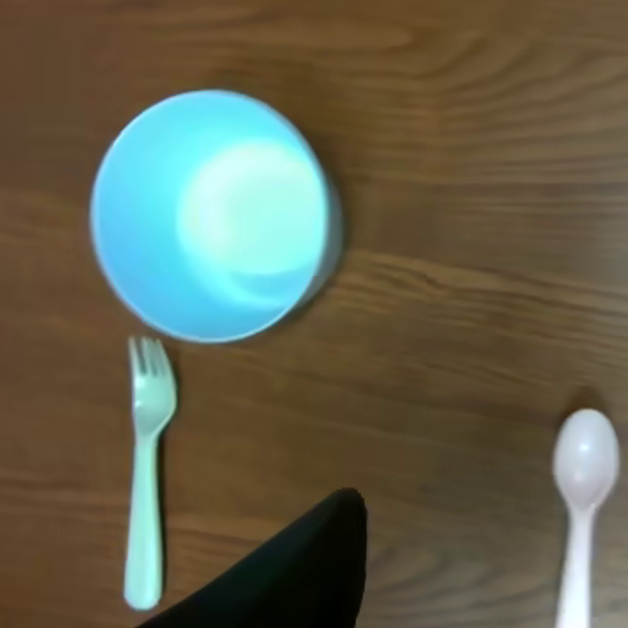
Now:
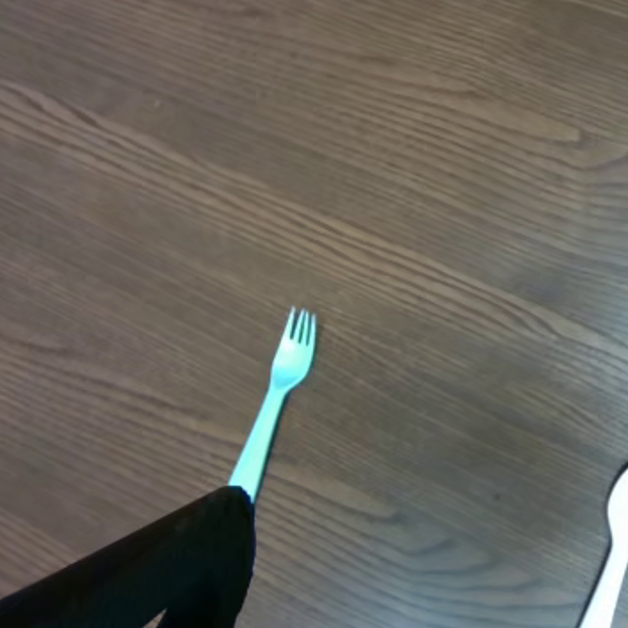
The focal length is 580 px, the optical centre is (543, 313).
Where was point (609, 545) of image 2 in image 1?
[566, 514]
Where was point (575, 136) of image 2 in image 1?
[403, 36]
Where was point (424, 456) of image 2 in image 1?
[334, 466]
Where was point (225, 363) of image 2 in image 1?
[81, 420]
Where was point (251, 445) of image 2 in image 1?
[137, 504]
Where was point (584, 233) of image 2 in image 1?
[446, 157]
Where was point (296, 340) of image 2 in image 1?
[150, 374]
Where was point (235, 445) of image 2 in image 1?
[123, 508]
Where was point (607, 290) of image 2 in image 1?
[491, 219]
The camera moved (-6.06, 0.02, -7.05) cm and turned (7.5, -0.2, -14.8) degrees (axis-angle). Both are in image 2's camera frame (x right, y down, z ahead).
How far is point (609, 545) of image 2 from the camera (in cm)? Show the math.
Match in image 1: (566, 514)
Lens distortion: small
With the camera's turn undone = (566, 514) rotated by (-7.5, 0.2, 14.8) degrees = (504, 602)
Parallax in x = 504 - 609 = -105 px
Pixels from centre = 504 - 543 = -39 px
Depth = (focal length * move right - pixels from centre * move ahead) / parallax = (580 * (-6.06) - (-39) * (-7.05)) / (-105) = (-3514.8 - 274.95) / (-105) = -3789.75 / (-105) = 36.1 cm
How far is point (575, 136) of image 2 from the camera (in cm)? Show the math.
Match in image 1: (403, 36)
Lens distortion: small
With the camera's turn undone = (403, 36) rotated by (-7.5, 0.2, 14.8) degrees = (474, 99)
Parallax in x = 474 - 575 = -101 px
Pixels from centre = 474 - 543 = -69 px
Depth = (focal length * move right - pixels from centre * move ahead) / parallax = (580 * (-6.06) - (-69) * (-7.05)) / (-101) = (-3514.8 - 486.45) / (-101) = -4001.25 / (-101) = 39.6 cm
